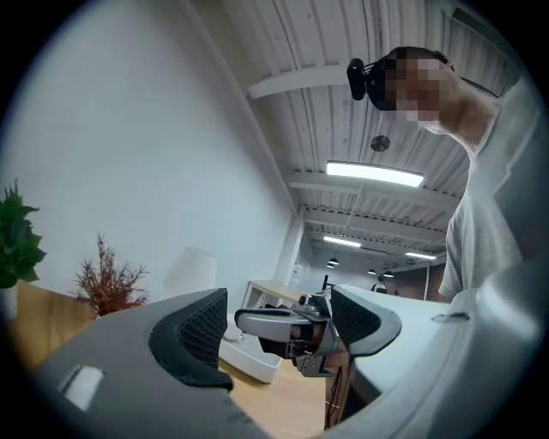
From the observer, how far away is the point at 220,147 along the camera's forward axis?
1159mm

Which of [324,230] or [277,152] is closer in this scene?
[277,152]

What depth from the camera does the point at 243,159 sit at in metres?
1.483

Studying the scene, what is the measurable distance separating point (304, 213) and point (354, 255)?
9.682 feet

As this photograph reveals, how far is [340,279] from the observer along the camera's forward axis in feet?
14.122

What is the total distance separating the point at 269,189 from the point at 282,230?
112.7 centimetres

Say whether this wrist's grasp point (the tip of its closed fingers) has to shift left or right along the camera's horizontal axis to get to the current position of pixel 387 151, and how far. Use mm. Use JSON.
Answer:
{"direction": "right", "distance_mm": 1521}

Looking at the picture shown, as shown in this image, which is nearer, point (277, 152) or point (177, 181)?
point (177, 181)

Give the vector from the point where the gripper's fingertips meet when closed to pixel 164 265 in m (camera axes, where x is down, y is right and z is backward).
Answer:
(0.309, -0.910, -0.708)

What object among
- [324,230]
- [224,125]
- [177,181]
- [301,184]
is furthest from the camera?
[324,230]

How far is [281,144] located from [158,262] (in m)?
2.220

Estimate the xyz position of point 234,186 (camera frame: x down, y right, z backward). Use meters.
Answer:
(-0.395, -0.490, -1.445)

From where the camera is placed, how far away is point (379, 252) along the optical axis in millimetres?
3857

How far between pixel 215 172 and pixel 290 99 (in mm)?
1275

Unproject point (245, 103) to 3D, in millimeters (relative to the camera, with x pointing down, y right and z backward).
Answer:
(-1321, -348, -1147)

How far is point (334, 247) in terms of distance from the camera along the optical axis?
177.41 inches

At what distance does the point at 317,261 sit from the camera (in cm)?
468.5

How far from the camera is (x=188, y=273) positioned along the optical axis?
0.387 metres

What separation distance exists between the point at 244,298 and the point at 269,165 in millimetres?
2256

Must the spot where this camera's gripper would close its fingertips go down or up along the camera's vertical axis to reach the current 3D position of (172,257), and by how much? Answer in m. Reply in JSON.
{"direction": "down", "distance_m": 0.258}

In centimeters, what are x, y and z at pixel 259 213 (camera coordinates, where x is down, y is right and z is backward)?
(-11.3, -26.9, -200.8)

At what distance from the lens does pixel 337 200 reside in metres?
2.869

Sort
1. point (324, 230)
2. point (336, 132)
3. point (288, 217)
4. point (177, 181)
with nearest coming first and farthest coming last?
point (177, 181) < point (336, 132) < point (288, 217) < point (324, 230)

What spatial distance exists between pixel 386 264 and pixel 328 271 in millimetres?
2369

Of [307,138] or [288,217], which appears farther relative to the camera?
[288,217]

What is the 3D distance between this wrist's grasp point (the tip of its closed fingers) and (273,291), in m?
1.981

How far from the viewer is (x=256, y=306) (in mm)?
2306
